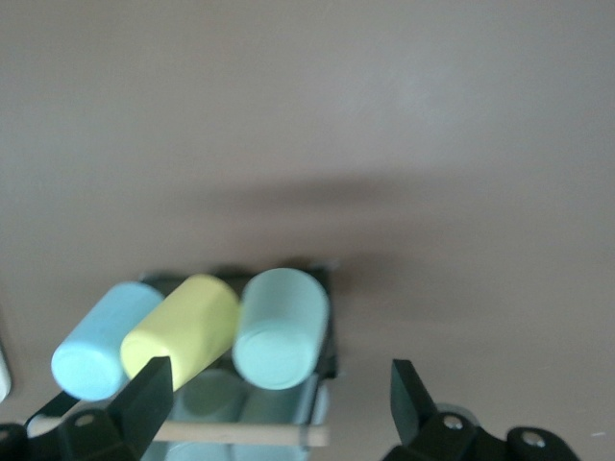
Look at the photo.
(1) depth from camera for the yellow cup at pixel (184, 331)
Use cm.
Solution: 29.7
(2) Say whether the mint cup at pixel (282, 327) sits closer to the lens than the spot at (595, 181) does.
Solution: Yes
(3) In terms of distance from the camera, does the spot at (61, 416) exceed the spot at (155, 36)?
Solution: No
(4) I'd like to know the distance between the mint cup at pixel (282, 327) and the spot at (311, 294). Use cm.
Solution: 5.4
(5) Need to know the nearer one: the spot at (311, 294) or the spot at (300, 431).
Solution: spot at (300, 431)
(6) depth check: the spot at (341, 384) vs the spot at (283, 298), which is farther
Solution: spot at (341, 384)
